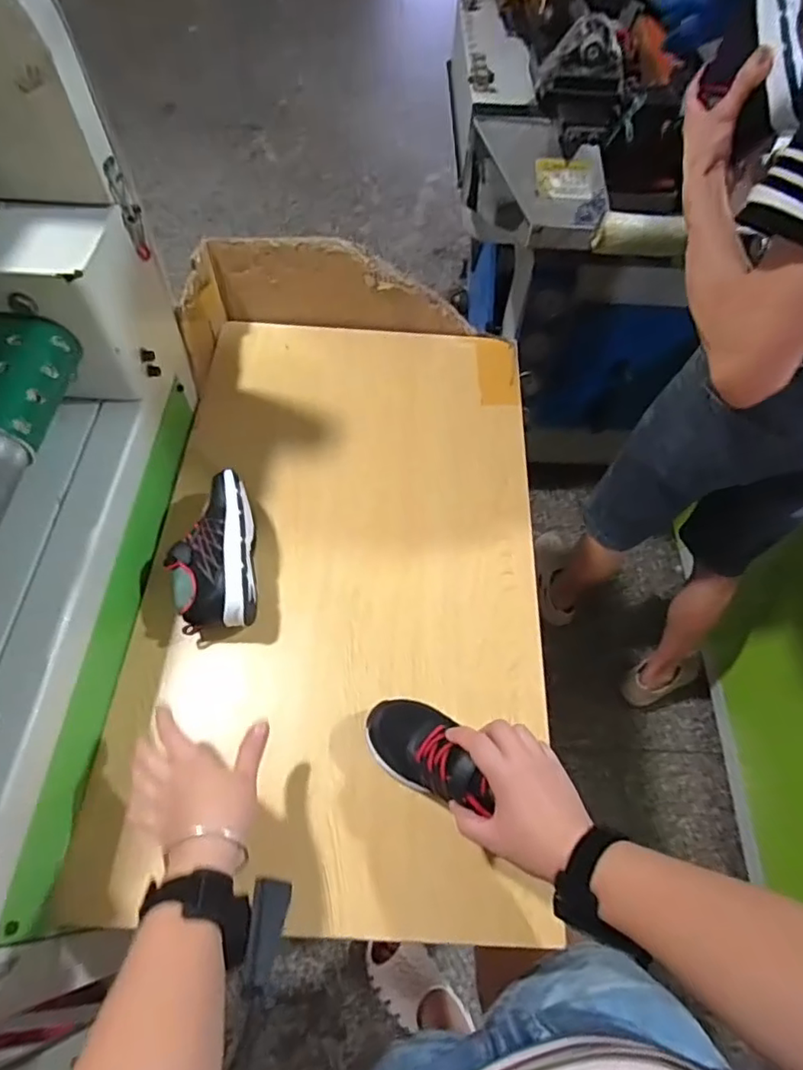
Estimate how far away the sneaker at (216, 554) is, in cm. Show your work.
Edge pixels: (216, 474), (219, 637)
Real size across the line of sight ≈ 18.9 cm
Apparent size = sqrt((219 - 216)^2 + (637 - 474)^2) = 163 px
Focal length ≈ 580 px
Distance from the camera = focal length * real size / apparent size = 580 * 18.9 / 163 = 67.3 cm
